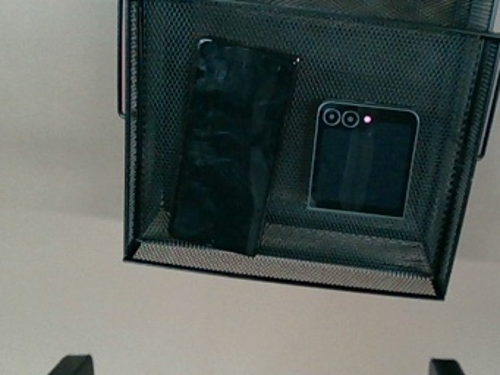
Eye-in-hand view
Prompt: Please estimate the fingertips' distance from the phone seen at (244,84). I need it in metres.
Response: Something like 0.263 metres.

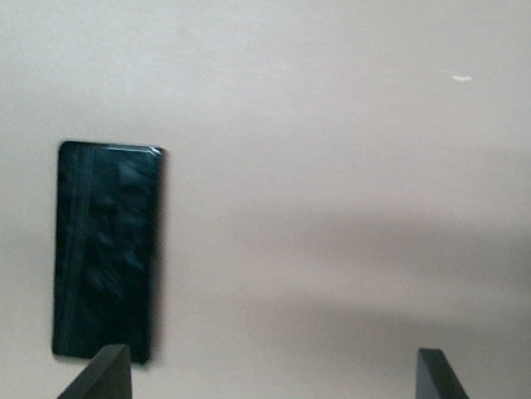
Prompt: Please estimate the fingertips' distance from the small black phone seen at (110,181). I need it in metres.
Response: Something like 0.225 metres.

